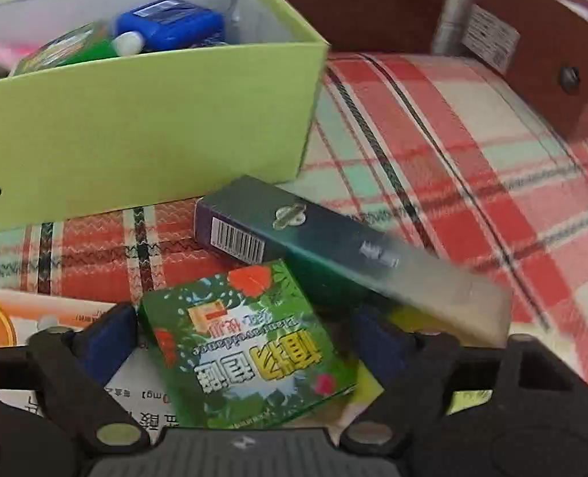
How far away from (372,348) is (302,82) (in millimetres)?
120

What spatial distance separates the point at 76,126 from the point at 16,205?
5.7 centimetres

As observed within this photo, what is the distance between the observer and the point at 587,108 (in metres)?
0.305

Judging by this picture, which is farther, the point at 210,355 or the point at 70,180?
the point at 70,180

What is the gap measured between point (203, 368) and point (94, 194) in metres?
0.113

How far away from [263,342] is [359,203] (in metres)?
0.131

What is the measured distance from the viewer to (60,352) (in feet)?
0.269

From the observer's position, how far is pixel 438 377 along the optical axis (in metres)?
0.082

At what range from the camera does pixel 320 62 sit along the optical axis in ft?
0.581

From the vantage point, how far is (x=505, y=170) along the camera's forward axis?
29.2cm

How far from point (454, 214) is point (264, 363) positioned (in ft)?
0.568

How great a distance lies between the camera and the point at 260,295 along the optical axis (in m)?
0.148

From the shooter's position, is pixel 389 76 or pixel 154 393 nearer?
pixel 154 393

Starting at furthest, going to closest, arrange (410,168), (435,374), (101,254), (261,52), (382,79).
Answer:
(382,79), (410,168), (101,254), (261,52), (435,374)

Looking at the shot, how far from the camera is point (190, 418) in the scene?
0.116m

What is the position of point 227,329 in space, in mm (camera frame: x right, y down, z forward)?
(-21, 30, 136)

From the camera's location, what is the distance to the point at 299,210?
0.196 metres

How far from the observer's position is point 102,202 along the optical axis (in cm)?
19.7

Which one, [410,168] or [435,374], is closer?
[435,374]

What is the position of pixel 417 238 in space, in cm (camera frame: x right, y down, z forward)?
(7.1, 0.1, 23.8)

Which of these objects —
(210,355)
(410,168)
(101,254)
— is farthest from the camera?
(410,168)

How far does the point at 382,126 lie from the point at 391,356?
21.2 centimetres

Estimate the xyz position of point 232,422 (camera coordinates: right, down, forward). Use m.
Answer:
(-0.017, 0.055, 0.117)
